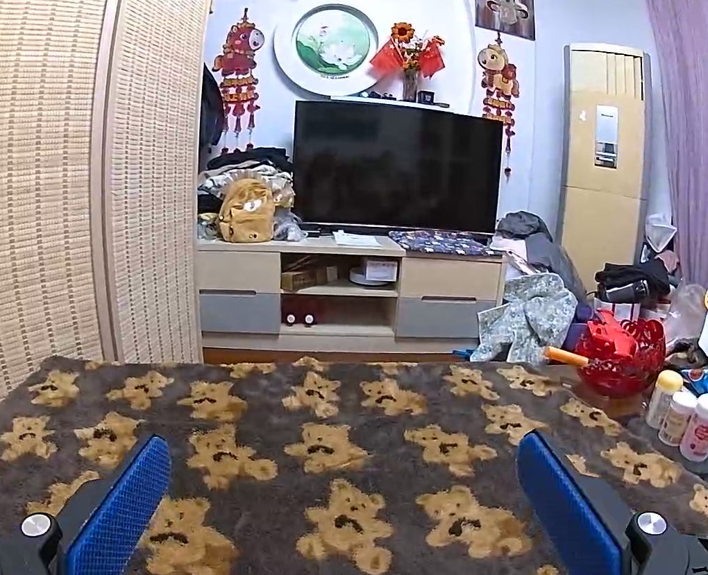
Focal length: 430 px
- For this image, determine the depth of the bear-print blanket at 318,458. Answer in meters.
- 0.529 m
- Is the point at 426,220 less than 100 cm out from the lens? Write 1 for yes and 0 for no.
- 0
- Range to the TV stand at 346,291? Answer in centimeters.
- 188.2 cm
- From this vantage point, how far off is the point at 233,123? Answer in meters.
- 2.125 m
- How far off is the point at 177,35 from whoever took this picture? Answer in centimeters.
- 98.0 cm
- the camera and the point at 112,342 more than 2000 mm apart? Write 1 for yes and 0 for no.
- 0
